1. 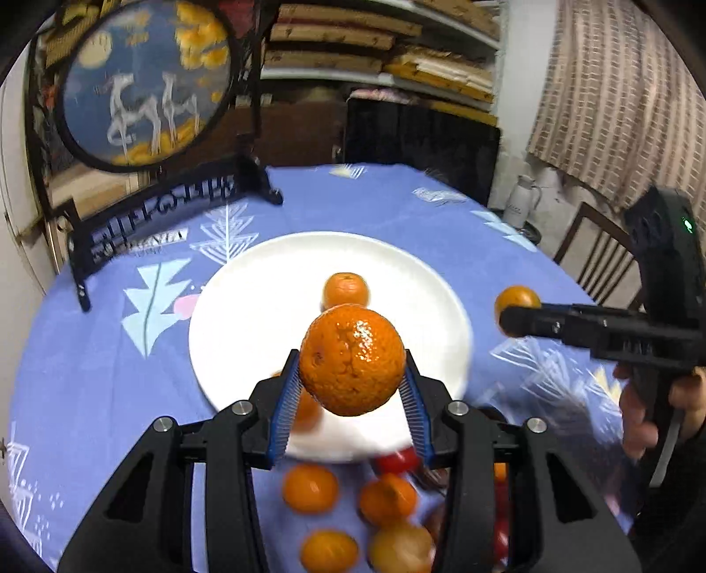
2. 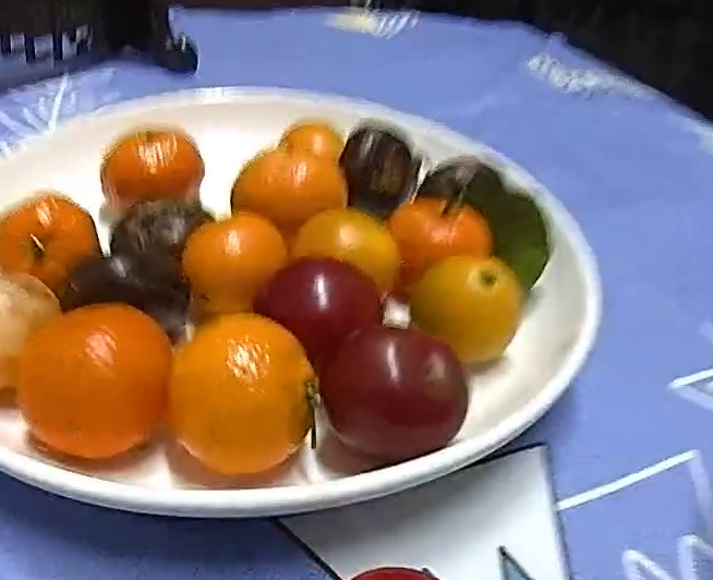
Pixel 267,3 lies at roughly 119.7 cm from the camera.
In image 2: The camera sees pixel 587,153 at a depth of 43.3 cm.
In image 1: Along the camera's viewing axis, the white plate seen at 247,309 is 26.0 cm out.
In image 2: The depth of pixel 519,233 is 25.4 cm.
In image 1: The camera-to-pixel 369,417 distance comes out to 19.7 cm.
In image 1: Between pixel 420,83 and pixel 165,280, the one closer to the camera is pixel 165,280.
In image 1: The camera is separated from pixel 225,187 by 44.6 cm.
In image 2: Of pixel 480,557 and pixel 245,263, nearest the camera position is pixel 480,557.
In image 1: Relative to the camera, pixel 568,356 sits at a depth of 25.2 cm.
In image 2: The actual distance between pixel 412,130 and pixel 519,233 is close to 10.4 cm.
